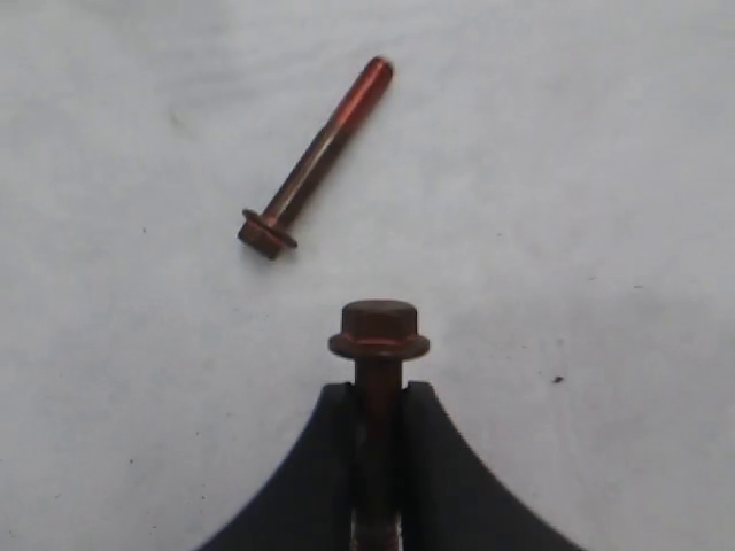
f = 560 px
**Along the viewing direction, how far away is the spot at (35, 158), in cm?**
I'd say 20.4 cm.

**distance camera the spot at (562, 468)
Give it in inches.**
Looks like 8.7 in.

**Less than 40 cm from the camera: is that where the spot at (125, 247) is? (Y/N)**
Y

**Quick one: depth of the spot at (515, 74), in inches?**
8.7 in from the camera.

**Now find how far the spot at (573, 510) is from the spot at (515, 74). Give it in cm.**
Roughly 17.2 cm in a straight line.

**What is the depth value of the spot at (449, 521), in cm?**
6.6 cm, roughly.

